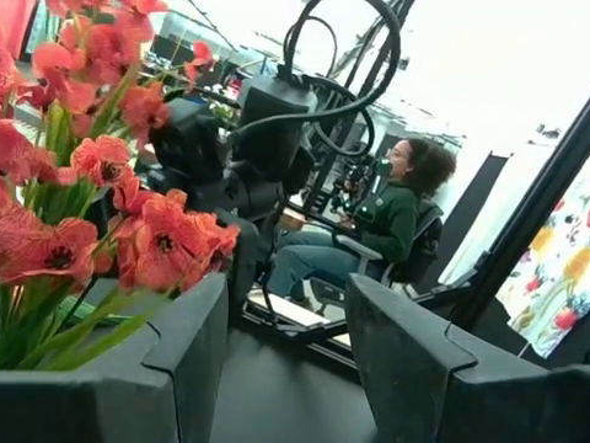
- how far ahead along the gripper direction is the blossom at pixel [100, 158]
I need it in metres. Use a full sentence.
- The fingertips would draw level with the blossom at pixel [100, 158] after a forward move of 0.103 m.
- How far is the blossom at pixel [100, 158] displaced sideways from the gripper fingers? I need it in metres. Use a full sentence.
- Taken left-right from the claw, the blossom at pixel [100, 158] is located 0.088 m to the left.
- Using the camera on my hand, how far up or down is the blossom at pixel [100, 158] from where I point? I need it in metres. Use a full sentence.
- In the end effector frame, the vertical misalignment between the approach axis and the blossom at pixel [100, 158] is 0.019 m up.
